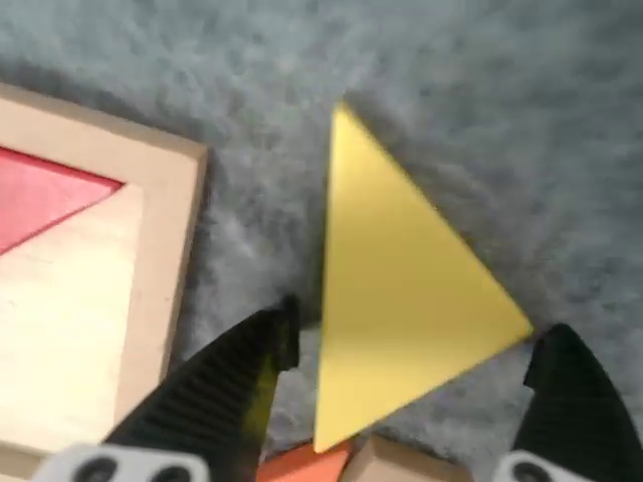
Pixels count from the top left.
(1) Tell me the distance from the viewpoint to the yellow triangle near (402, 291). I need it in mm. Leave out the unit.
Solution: 101
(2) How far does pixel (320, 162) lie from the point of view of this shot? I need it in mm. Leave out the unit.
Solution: 97
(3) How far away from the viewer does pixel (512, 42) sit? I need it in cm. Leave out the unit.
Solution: 8.6
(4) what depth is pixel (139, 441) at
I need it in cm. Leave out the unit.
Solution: 7.5
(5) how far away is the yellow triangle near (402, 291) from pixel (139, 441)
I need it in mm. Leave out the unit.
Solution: 58
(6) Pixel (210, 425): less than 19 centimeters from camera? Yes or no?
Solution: Yes.
